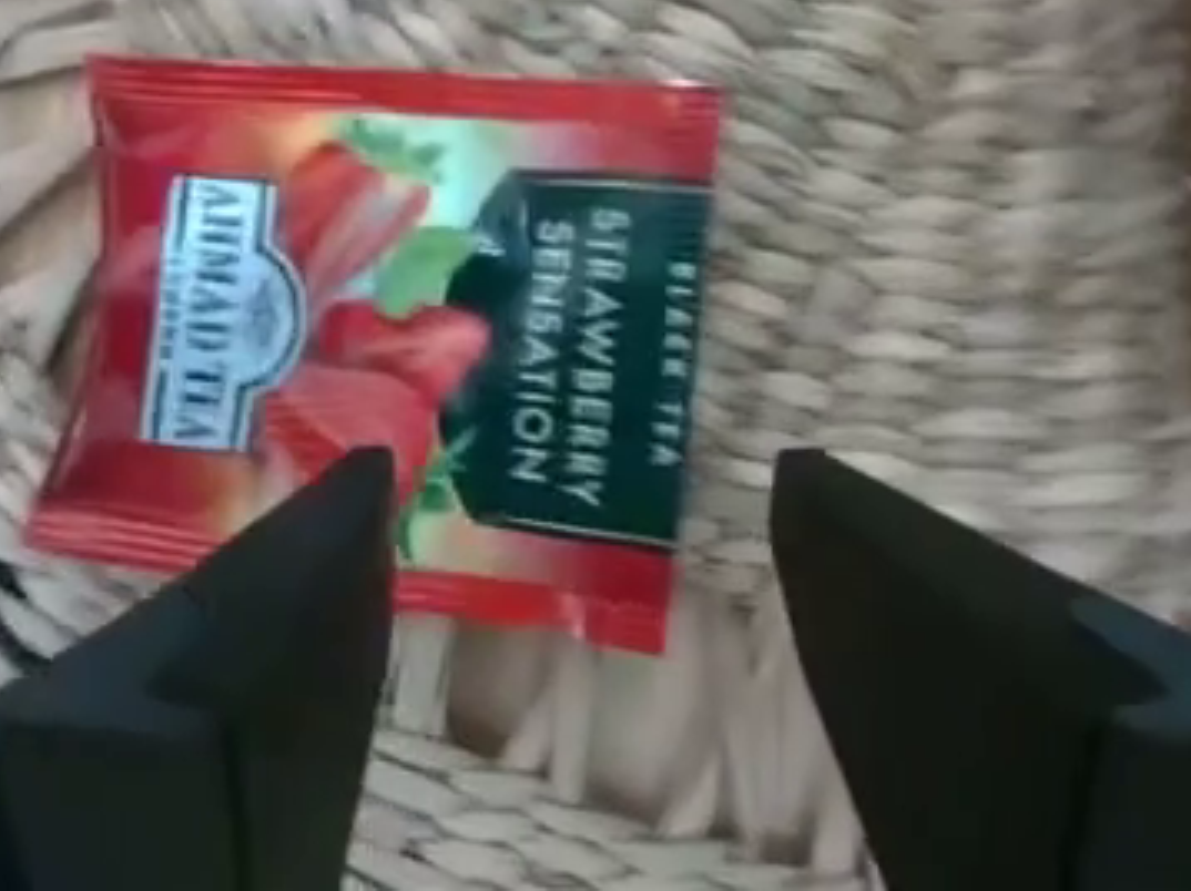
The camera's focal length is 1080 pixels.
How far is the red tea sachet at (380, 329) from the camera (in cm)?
12.5
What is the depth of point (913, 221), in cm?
13.3
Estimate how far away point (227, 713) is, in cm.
5.9
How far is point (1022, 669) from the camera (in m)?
0.07
